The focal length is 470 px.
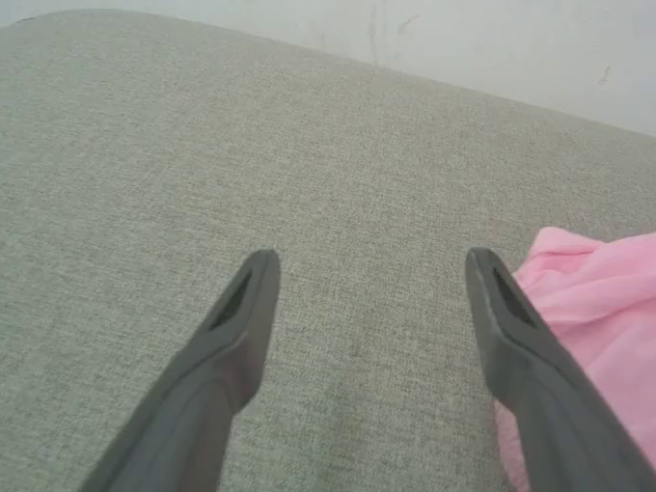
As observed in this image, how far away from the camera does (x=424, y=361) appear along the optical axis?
0.175 m

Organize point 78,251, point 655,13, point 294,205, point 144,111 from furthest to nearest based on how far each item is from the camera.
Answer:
1. point 655,13
2. point 144,111
3. point 294,205
4. point 78,251

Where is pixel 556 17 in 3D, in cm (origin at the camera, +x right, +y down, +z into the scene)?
(23.2, -23.4, 44.3)

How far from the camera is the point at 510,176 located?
0.262 m

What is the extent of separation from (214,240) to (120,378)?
64 mm

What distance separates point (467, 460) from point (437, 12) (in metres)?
0.454

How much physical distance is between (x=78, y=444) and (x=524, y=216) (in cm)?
20.4

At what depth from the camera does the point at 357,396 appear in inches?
6.56

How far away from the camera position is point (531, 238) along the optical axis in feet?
0.731

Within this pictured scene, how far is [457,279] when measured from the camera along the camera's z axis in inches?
7.94

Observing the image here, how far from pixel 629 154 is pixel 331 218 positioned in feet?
0.755

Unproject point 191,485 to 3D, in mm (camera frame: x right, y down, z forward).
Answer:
(-17, 31, 66)

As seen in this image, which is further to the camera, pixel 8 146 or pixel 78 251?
pixel 8 146

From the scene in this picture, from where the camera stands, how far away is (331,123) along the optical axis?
0.286m

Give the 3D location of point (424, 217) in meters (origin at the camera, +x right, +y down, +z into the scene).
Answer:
(0.046, -0.013, 0.227)

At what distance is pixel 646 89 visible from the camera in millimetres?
465

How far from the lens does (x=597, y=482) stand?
57mm

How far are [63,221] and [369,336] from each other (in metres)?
0.138

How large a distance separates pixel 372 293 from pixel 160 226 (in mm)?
95

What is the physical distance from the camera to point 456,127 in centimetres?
30.2

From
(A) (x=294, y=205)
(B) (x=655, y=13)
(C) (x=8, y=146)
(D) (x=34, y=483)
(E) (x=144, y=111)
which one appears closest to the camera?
(D) (x=34, y=483)

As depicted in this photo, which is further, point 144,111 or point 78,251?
point 144,111

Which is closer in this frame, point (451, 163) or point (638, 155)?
point (451, 163)
